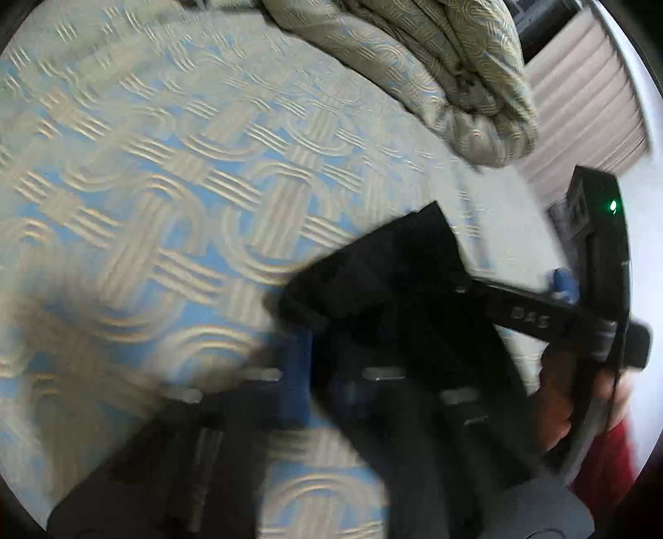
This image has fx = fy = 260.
lens-to-pants at (398, 299) distance: 0.15 m
depth offset the duvet at (435, 71) relative to the surface at (145, 207): 0.24 m
depth order the surface at (468, 166) vs the surface at (108, 191) - farther: the surface at (468, 166)
estimated 3D distance, the duvet at (435, 71) to the surface at (108, 191): 0.52 m
range to the surface at (520, 183): 0.91 m
range to the surface at (310, 300): 0.12 m
